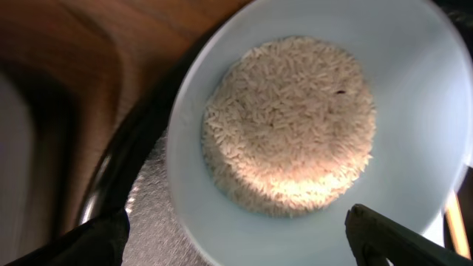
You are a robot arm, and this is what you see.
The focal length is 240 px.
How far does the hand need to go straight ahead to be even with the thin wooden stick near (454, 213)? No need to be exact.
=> 0.05 m from the fingertips.
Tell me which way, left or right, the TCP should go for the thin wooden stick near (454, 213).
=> Right, that's it.
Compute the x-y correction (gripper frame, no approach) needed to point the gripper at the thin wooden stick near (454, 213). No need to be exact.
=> Move the gripper 0.15 m to the right and 0.05 m down.
